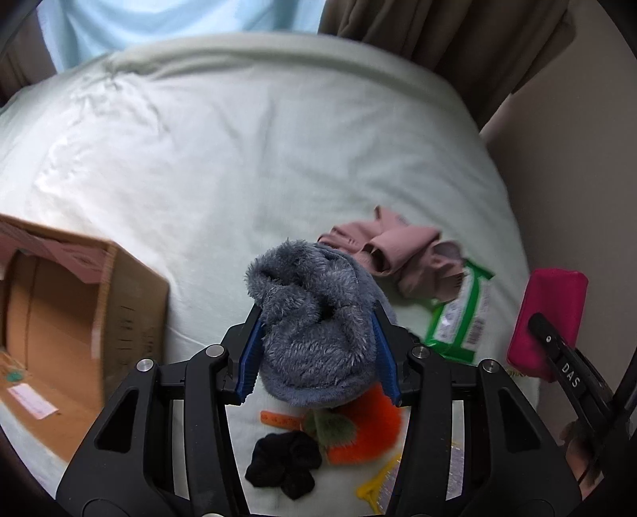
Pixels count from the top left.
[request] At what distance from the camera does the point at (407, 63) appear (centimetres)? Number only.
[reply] 38.8
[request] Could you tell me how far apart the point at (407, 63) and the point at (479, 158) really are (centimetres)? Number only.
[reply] 25.2
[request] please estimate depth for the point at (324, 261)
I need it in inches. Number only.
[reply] 4.6
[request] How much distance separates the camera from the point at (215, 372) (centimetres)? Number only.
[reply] 6.7
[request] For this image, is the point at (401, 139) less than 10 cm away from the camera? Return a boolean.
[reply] false
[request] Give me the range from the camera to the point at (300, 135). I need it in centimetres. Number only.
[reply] 28.6
